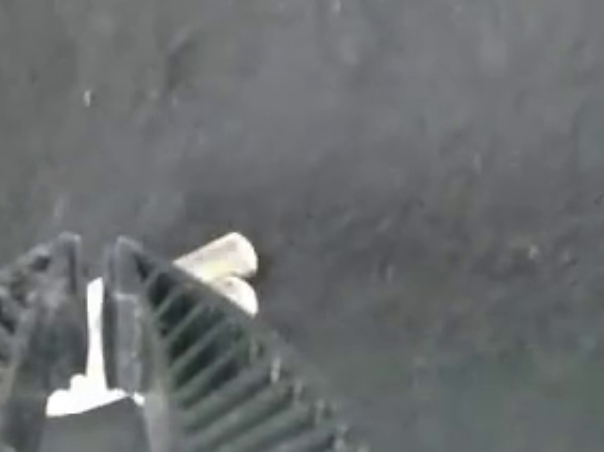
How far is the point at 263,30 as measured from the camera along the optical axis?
0.449ft

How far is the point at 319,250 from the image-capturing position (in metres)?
0.143

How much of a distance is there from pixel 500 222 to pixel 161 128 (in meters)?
0.050

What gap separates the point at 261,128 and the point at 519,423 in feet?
0.186

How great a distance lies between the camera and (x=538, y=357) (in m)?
0.148

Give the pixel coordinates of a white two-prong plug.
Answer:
[212,265]

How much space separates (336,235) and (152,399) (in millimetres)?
46

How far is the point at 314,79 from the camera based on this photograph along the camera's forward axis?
13.9cm

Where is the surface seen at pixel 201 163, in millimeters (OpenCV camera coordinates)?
(-14, -9, 140)

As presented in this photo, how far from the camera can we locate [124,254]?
12.5cm

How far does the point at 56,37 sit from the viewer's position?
5.33 inches

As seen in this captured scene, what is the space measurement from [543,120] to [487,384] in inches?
1.53

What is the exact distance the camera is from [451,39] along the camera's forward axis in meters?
0.139

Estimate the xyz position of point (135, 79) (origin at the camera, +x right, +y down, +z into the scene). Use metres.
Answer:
(-0.024, -0.021, 0.137)

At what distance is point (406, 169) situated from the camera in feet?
0.465
